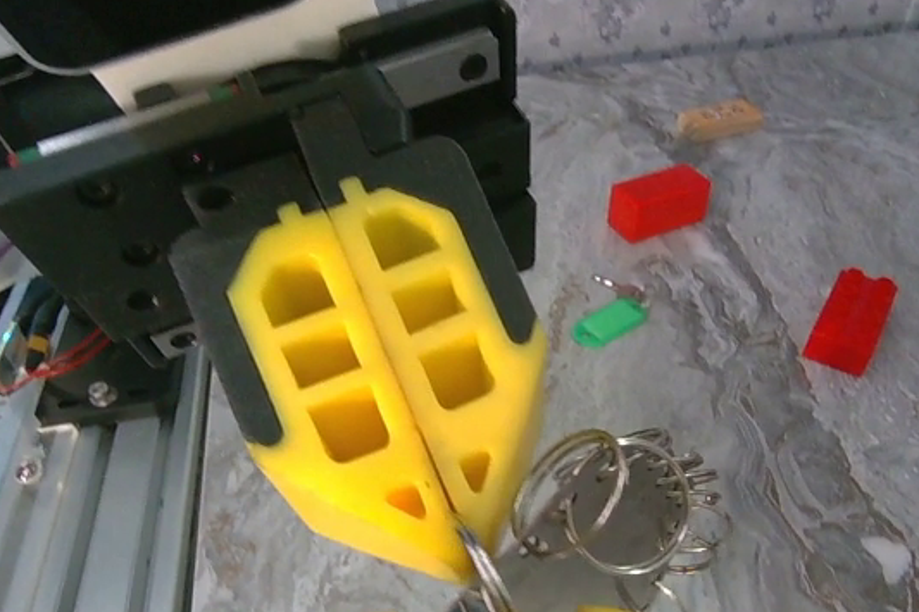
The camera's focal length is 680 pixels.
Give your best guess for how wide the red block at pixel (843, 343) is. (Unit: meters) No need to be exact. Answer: Looks like 0.03 meters.
